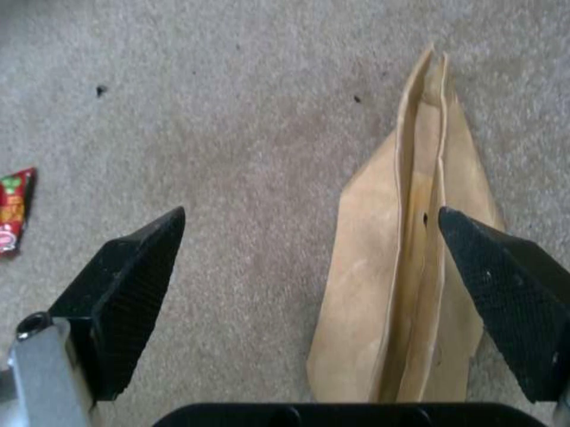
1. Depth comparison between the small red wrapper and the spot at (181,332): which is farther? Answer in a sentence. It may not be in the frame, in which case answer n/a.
I'd go with the small red wrapper.
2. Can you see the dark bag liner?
No.
